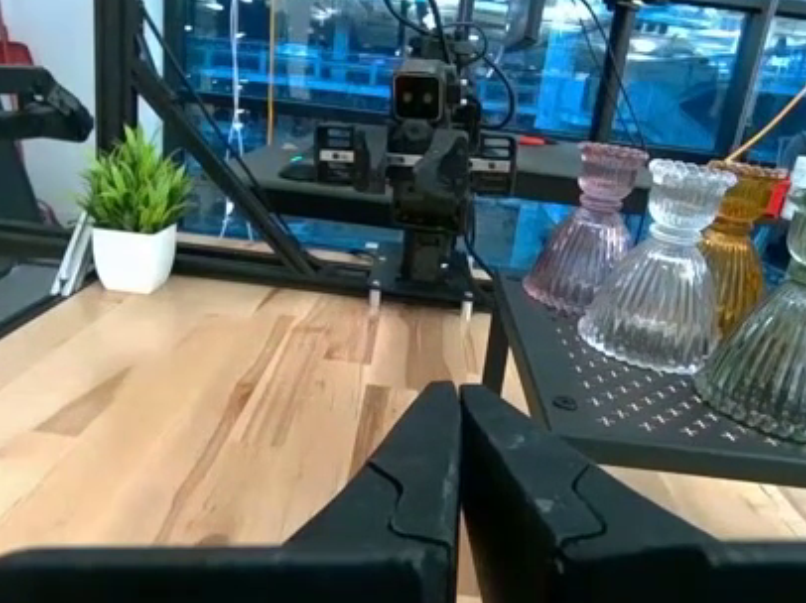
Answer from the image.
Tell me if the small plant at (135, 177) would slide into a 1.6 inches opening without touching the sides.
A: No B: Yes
A: No
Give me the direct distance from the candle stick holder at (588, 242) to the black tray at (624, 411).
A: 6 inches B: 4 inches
A: 6 inches
